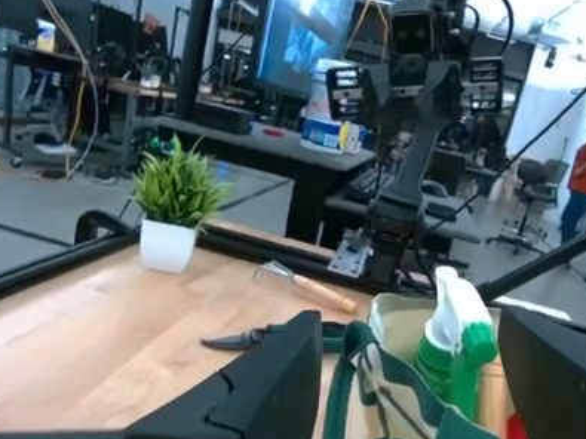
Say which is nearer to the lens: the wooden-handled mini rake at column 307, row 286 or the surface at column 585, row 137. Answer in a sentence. In this photo, of the wooden-handled mini rake at column 307, row 286 and the surface at column 585, row 137, the one closer to the camera is the wooden-handled mini rake at column 307, row 286.
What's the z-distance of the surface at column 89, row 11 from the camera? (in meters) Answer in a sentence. The estimated depth of the surface at column 89, row 11 from the camera is 4.544m.
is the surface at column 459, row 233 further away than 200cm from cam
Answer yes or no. No
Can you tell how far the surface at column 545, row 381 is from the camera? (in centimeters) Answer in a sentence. The distance between the lens and the surface at column 545, row 381 is 7.8cm.
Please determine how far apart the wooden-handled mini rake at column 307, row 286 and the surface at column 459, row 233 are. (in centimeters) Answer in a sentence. From the wooden-handled mini rake at column 307, row 286 to the surface at column 459, row 233 it is 52.7cm.
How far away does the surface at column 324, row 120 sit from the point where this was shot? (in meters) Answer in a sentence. The surface at column 324, row 120 sits 1.165m from the camera.
